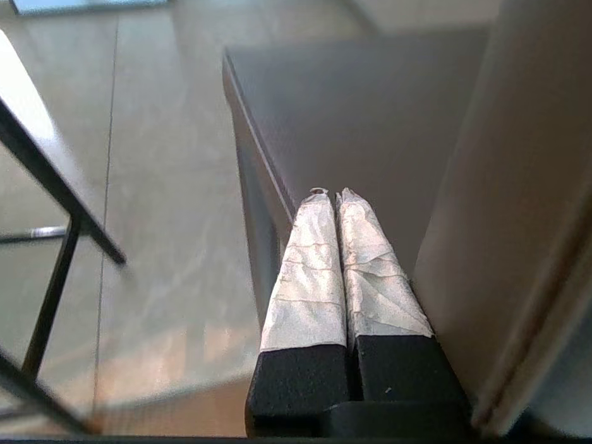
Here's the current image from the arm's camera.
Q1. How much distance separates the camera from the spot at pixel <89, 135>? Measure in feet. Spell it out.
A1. four feet

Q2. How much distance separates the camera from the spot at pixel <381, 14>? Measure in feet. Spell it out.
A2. five feet

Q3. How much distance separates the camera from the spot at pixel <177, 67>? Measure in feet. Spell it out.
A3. five feet

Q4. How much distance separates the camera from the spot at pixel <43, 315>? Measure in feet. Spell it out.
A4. two feet

